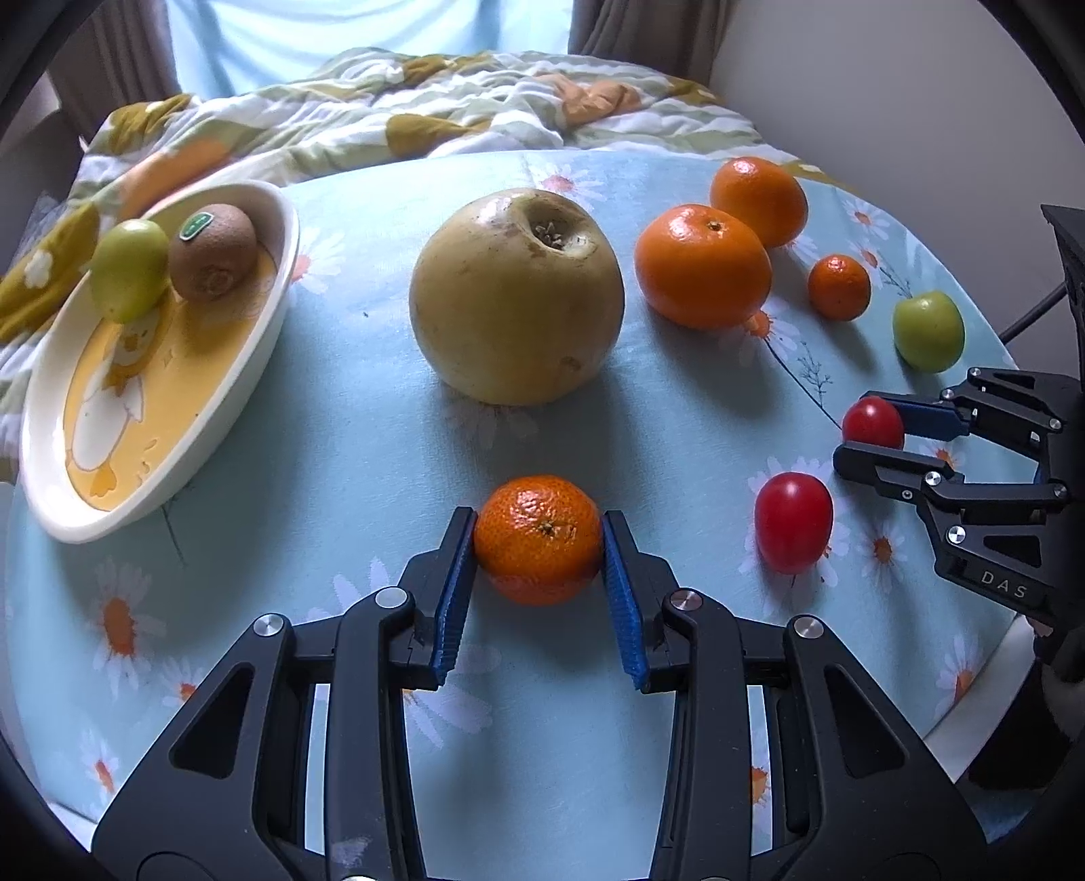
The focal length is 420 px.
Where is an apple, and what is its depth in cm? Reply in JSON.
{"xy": [517, 295], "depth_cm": 10.5}
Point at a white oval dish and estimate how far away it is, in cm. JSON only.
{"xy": [212, 429], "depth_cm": 10.5}
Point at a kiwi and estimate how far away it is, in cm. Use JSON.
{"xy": [212, 249], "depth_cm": 13.1}
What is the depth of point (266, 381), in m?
0.146
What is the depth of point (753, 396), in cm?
16.0
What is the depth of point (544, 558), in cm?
9.7
